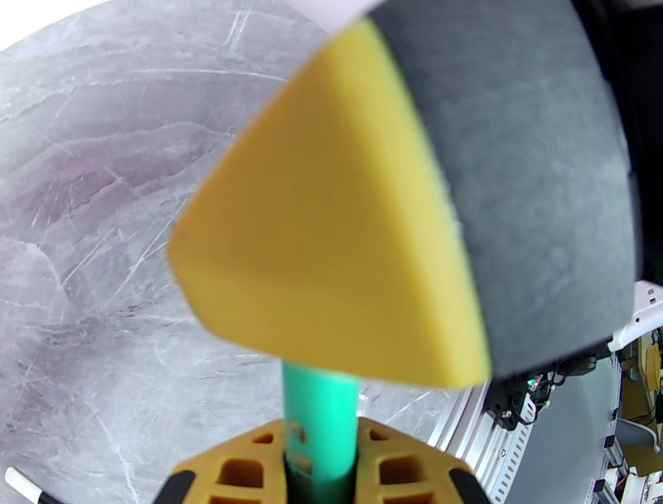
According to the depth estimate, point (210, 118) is 320 mm from the camera.
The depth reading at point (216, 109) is 328 mm.
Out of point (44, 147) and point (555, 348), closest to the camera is point (555, 348).
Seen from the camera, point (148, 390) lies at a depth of 209 mm.
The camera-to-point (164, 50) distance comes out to 327 mm.
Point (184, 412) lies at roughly 215 mm from the camera.
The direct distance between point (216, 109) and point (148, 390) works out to 277 mm.
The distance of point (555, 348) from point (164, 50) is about 455 mm.
